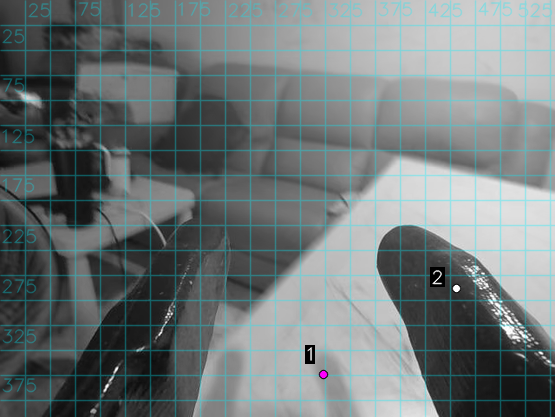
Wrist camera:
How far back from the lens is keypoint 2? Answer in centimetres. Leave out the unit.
6.9
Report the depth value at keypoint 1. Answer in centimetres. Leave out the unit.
23.8
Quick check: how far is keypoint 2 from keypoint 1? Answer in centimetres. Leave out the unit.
19.5
